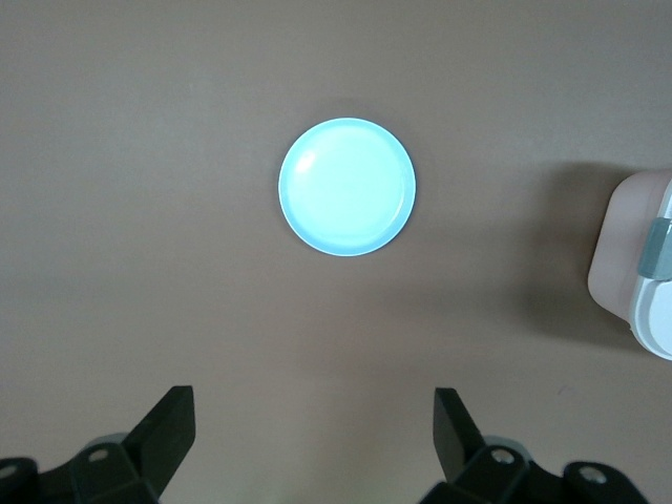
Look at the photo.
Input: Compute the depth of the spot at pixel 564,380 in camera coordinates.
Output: 61.7 centimetres.
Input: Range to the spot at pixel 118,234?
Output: 59.0 centimetres.
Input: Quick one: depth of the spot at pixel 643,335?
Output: 44.8 centimetres.
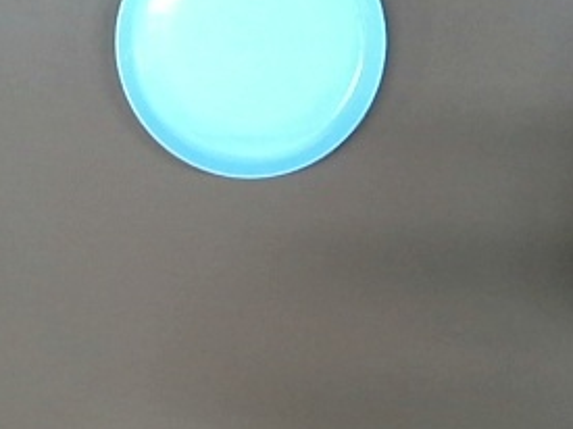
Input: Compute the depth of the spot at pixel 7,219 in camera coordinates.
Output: 59.0 centimetres.
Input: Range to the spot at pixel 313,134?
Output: 57.7 centimetres.
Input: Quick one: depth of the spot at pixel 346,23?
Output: 56.2 centimetres.
